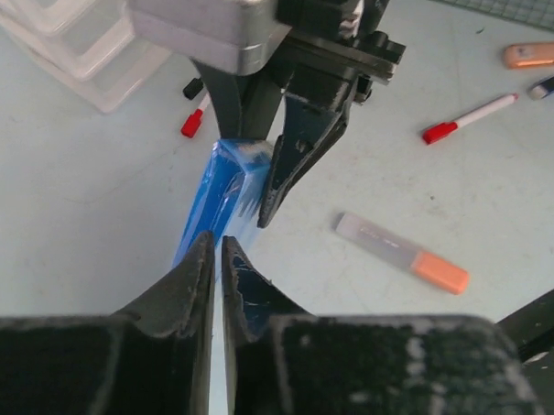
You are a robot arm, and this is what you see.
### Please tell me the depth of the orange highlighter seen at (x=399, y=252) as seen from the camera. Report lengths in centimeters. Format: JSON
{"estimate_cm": 35.7}

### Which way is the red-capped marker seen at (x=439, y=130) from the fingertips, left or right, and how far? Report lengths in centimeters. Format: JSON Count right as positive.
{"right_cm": 22.4}

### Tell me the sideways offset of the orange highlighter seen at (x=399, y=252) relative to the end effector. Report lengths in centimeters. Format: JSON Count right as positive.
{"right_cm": 16.6}

